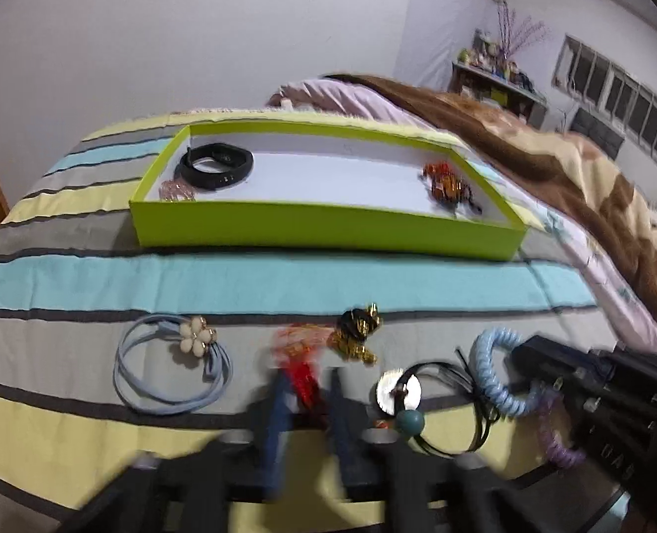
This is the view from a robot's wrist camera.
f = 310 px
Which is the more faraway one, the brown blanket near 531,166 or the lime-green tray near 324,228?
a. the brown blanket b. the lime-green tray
a
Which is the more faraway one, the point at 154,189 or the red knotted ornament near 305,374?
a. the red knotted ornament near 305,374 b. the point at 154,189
b
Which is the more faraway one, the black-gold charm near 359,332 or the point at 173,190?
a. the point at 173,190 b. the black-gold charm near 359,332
a
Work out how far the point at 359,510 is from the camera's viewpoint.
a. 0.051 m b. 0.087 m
b
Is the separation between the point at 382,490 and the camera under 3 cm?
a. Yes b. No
b
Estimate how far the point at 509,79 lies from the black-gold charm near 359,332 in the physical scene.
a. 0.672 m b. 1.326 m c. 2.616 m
c
